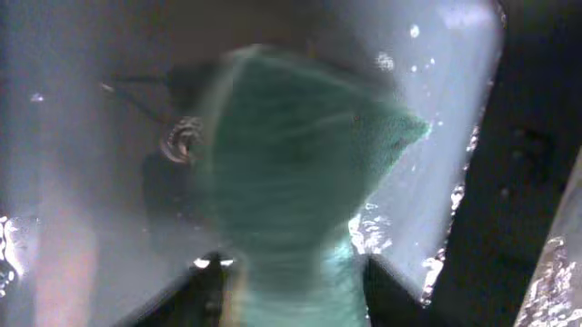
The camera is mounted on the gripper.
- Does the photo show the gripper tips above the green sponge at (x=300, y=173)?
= No
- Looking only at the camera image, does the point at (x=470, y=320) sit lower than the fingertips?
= Yes
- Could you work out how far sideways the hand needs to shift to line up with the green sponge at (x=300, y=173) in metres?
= right 0.004
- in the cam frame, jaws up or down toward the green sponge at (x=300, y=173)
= up
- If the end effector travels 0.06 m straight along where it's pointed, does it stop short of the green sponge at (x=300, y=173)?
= No
